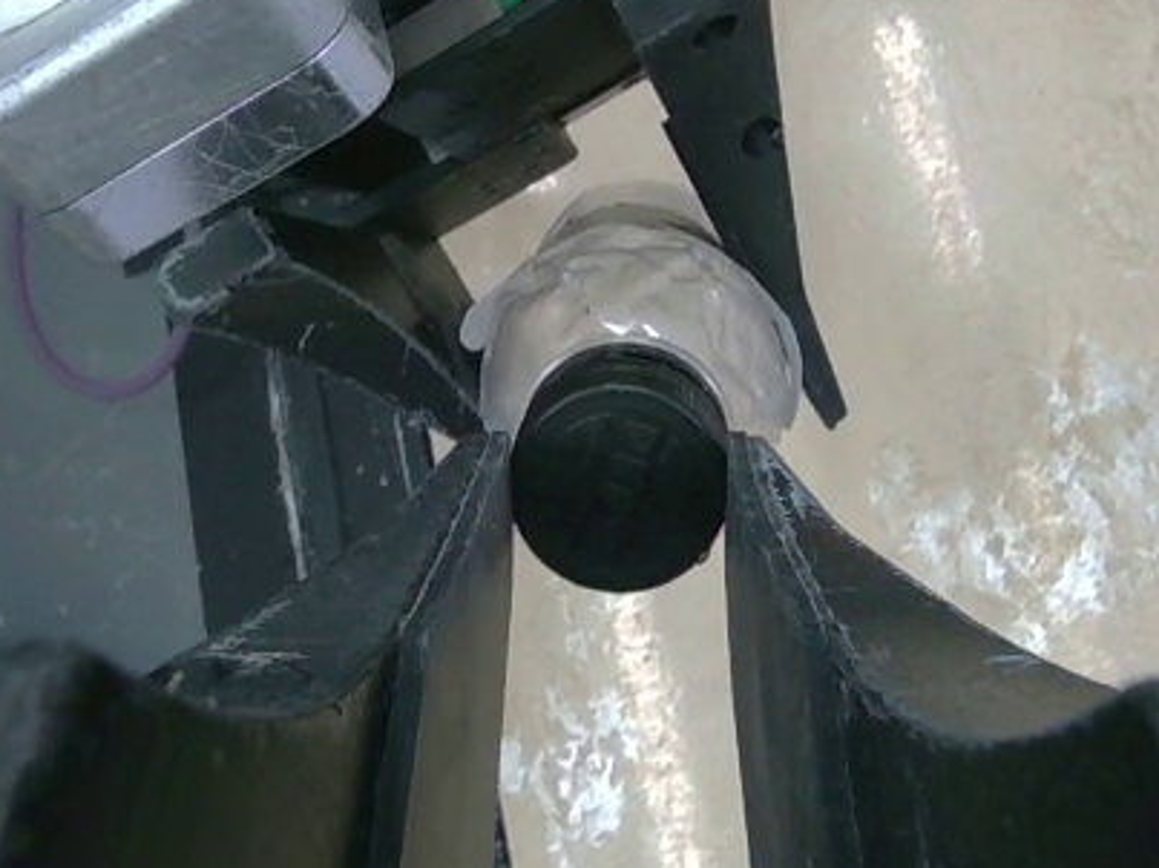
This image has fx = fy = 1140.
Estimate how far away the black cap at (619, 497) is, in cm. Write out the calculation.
True span: about 3.2 cm
Edge pixels: (619, 349), (619, 590)
Span in the image = 590 - 349 = 241 px
Distance from the camera = focal length * true span / span in the image = 1140 * 3.2 / 241 = 15.1 cm
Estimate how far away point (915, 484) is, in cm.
43.9
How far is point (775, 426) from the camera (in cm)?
20.0
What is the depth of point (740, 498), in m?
0.122
